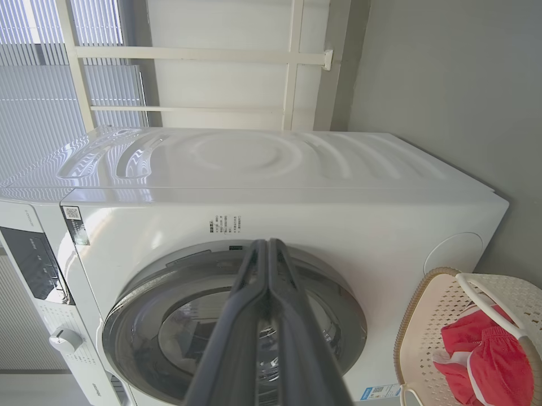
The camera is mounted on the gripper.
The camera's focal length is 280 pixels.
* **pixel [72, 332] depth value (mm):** 436
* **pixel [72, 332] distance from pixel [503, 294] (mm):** 628
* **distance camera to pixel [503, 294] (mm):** 329
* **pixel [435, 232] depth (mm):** 431
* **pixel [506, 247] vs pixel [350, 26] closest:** pixel [506, 247]
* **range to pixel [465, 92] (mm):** 544
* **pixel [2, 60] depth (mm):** 962
